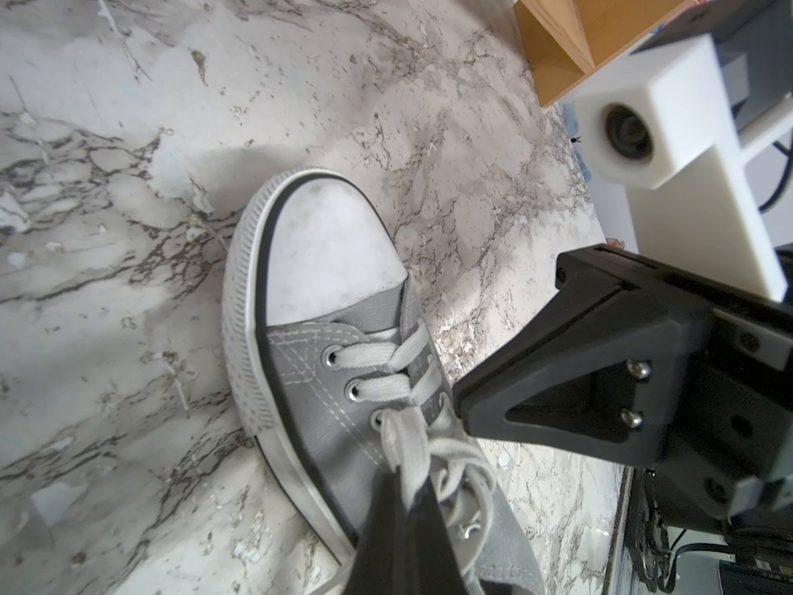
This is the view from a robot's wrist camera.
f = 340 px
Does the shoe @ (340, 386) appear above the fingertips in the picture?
Yes
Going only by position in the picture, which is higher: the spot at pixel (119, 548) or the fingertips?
The fingertips
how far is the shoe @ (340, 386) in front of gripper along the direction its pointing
Approx. 4.0 cm
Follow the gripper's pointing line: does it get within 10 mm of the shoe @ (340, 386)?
No
